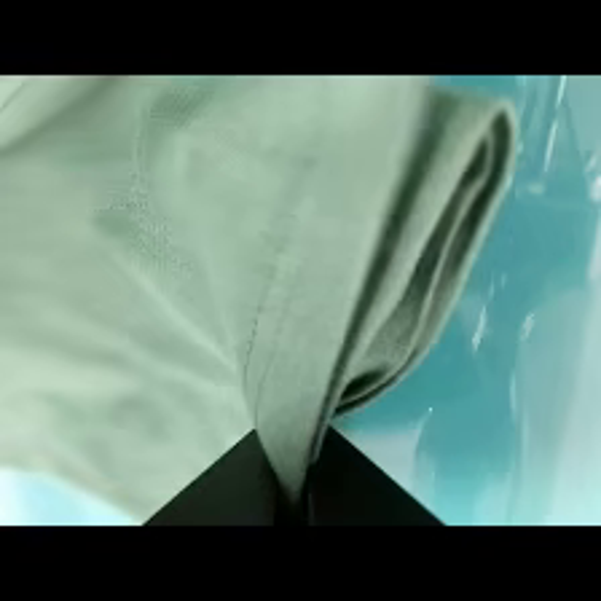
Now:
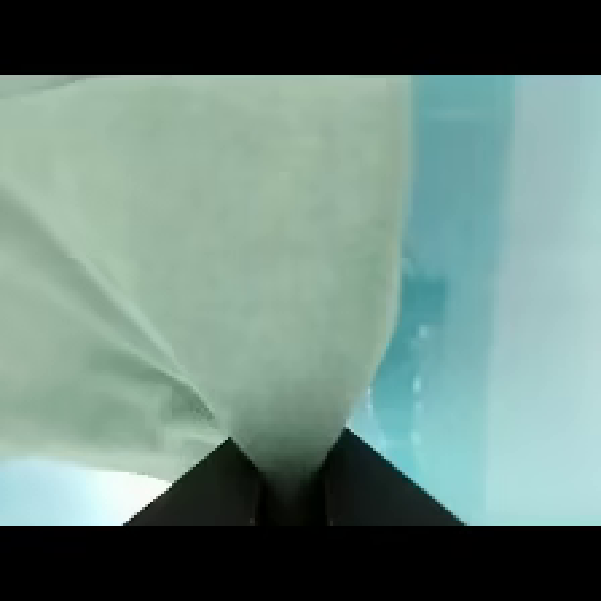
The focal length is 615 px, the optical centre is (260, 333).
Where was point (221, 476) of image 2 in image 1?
on the gripper
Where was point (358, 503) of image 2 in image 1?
on the gripper
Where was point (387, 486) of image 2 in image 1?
on the gripper
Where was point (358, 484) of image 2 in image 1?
on the gripper
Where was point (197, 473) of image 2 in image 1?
on the gripper
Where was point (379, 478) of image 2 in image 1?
on the gripper
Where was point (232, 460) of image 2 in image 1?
on the gripper
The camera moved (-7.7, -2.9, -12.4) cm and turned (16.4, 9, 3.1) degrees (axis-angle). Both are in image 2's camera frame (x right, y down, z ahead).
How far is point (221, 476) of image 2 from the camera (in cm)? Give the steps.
In image 1: it moves with the camera, so can't triangulate
Estimated depth ≈ 12.5 cm
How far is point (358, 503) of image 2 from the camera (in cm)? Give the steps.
In image 1: it moves with the camera, so can't triangulate
Estimated depth ≈ 11.3 cm
